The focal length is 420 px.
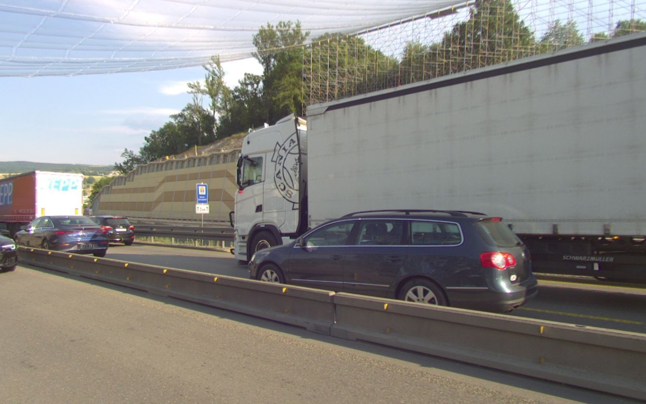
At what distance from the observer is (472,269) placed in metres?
5.05

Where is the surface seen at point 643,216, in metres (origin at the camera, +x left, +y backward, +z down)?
(-4.56, -6.34, 0.20)

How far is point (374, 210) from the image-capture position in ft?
20.3

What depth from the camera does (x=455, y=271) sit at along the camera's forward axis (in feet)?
16.7

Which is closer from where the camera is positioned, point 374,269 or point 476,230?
point 374,269

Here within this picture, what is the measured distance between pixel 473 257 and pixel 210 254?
12299 millimetres

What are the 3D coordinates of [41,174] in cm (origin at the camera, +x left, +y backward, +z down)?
(1618, -2300, -157)

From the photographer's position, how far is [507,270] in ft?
16.0

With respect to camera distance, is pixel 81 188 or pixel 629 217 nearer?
pixel 629 217

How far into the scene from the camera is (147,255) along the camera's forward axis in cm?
1553

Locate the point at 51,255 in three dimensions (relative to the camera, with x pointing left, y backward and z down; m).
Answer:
(7.43, -10.95, 1.41)

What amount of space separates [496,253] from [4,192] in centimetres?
3181

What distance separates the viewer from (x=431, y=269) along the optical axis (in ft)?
17.4

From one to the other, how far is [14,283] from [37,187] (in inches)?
671

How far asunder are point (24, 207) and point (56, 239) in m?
14.7

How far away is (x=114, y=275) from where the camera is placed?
28.5 feet

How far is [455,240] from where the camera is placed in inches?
205

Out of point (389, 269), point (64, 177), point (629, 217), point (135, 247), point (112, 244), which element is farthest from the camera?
point (64, 177)

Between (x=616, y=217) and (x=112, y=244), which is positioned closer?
(x=616, y=217)

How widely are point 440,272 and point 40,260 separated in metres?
11.6

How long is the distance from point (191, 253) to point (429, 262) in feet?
40.8

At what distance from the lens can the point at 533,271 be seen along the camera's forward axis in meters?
4.70

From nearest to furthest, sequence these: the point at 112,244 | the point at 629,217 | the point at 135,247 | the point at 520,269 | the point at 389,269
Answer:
the point at 520,269 → the point at 389,269 → the point at 629,217 → the point at 112,244 → the point at 135,247
